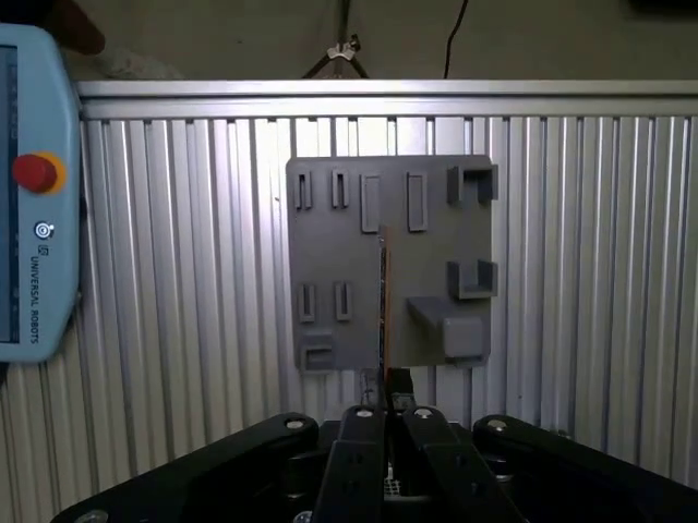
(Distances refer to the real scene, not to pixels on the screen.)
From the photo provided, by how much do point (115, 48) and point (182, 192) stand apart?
3.187 feet

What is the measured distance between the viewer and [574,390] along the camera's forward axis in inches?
18.67

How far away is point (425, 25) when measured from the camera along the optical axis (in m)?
1.16

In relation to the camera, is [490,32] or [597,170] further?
[490,32]

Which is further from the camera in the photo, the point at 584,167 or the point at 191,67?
the point at 191,67

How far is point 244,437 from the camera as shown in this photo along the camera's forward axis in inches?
4.28

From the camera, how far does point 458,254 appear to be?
44.1cm

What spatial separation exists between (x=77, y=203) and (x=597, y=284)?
523 mm

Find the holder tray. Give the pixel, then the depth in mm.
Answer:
(339, 251), 431 mm

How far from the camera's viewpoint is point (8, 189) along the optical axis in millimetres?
374

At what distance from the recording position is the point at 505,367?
1.524ft

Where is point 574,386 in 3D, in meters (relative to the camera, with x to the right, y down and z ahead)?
(0.249, 0.133, 0.474)

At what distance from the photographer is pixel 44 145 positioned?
36.9 centimetres

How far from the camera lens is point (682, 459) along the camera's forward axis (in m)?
0.49

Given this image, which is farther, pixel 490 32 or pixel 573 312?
pixel 490 32

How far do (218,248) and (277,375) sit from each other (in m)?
0.14

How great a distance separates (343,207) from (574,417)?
1.139ft

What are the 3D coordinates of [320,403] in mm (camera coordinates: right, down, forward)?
(-31, 145, 454)

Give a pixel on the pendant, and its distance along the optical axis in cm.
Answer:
(33, 218), 37.5 cm
